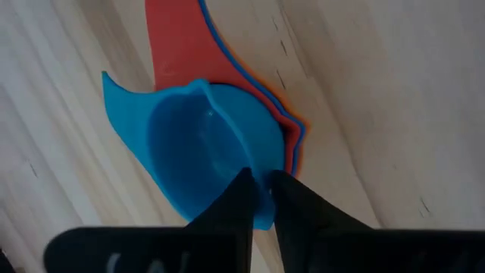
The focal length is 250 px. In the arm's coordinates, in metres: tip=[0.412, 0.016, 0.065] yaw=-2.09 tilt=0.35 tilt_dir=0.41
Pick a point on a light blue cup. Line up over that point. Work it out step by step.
Light blue cup: pixel (199, 131)
Going straight down, the gripper lands at: (286, 151)
Offset right in the image ≈ -0.041 m
Offset up in the image ≈ 0.019 m
Image right, in the arm's axes = (cos(yaw), sin(yaw)) = (cos(-2.09), sin(-2.09)) = (-0.496, -0.868)
Image up, in the arm's axes = (-sin(yaw), cos(yaw)) = (0.868, -0.496)
Move = offset right × image right + offset up × image up = -0.041 × (-0.496, -0.868) + 0.019 × (0.868, -0.496) = (0.037, 0.026) m
Target = tip + move = (0.412, 0.016) + (0.037, 0.026) = (0.449, 0.042) m
Length of the move = √(0.037² + 0.026²) = 0.045 m
Lined up before moving (within 0.02 m)? 0.045 ≥ 0.02, so no
